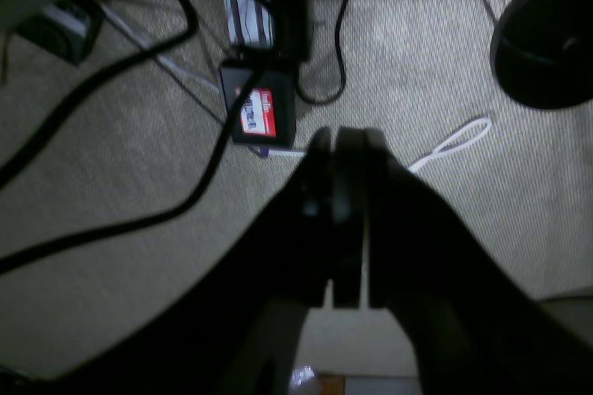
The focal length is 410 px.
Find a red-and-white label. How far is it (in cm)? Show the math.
Pixel: (256, 110)
Opposite edges: (255, 89), (258, 134)
Size in the image = √((258 - 255)² + (134 - 89)²) = 45 px
Real size ≈ 7.0 cm
Distance = focal length × real size / size in the image = 410 × 7.0 / 45 = 63.8 cm
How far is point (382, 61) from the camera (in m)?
0.629
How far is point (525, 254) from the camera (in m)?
0.967
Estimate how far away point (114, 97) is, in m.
0.694
